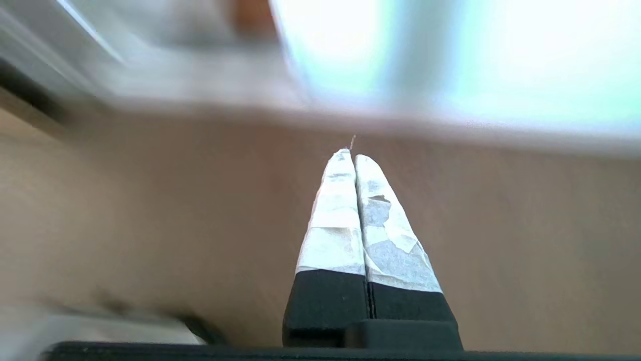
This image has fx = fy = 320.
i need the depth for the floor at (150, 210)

about 775 millimetres

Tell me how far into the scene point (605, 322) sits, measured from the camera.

about 618 millimetres

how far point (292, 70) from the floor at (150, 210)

about 486 millimetres

